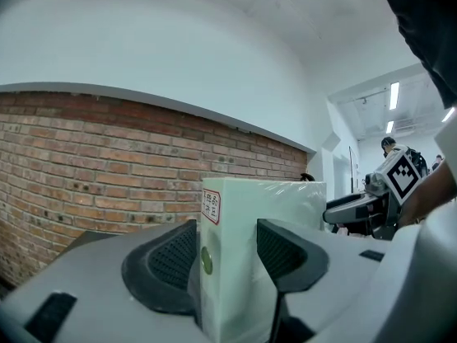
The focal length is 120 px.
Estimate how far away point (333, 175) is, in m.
1.326
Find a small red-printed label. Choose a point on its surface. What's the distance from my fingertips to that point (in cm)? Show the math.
Where the fingertips would meet: pixel (237, 216), depth ≈ 11.0 cm
Small red-printed label: pixel (212, 214), depth ≈ 11.4 cm
Ahead = object depth - fingertip depth = 11.4 - 11.0 = 0.4 cm
Right of the fingertips ≈ -2.3 cm
Down from the fingertips ≈ 0.1 cm
Straight-line distance = √(ahead² + right² + down²) = √(0.4² + (-2.3)² + 0.1²) = 2.3 cm
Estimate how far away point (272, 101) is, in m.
0.918
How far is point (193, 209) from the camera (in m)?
0.651
